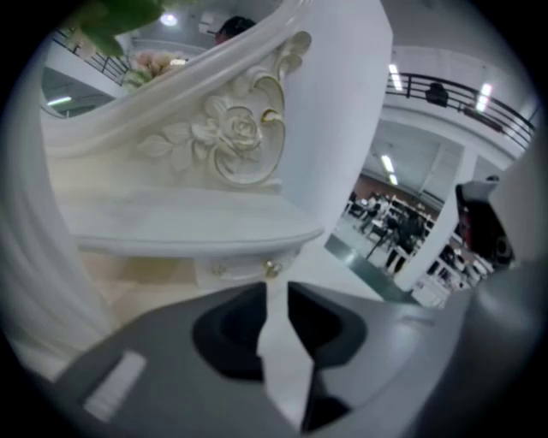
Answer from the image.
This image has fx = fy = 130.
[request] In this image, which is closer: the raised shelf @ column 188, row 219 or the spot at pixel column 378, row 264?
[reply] raised shelf @ column 188, row 219
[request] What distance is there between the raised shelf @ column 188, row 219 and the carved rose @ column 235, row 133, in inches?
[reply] 4.9
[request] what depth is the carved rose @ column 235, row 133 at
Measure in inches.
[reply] 5.8
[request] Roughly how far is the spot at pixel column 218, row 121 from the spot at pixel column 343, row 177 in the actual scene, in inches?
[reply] 18.3
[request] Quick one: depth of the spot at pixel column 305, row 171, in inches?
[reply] 12.9
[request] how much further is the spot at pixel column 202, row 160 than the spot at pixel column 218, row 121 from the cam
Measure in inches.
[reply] 0.8
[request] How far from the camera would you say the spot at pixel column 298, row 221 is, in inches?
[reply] 7.1
